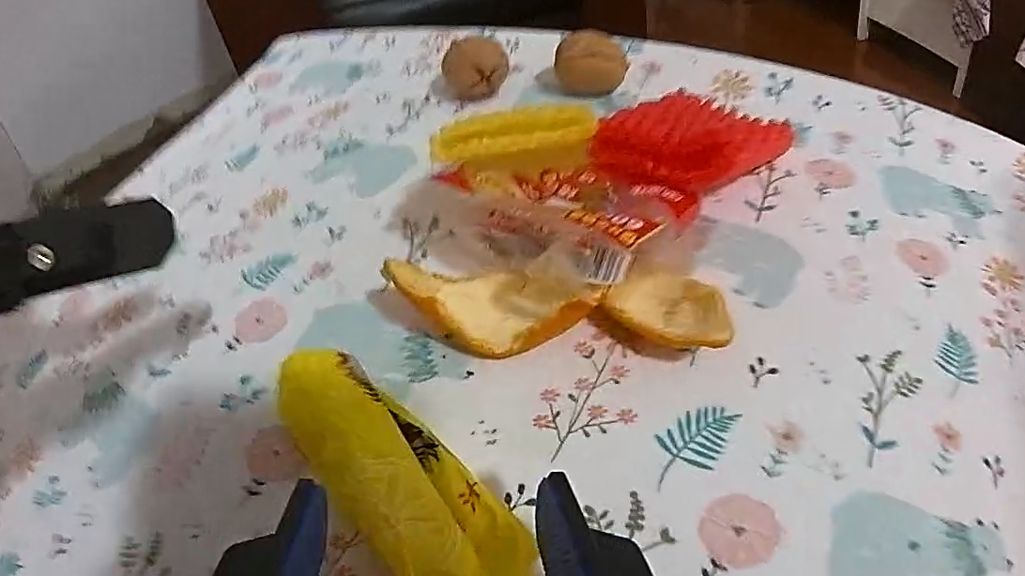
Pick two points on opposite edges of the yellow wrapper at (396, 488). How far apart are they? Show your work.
Physical size ≈ 3.0 cm
Edges: (356, 526), (442, 446)
Size in pixels = √((442 − 356)² + (526 − 446)²) = 117 px
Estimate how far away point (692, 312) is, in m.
0.160
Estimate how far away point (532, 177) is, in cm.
18.8
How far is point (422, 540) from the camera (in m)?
0.128
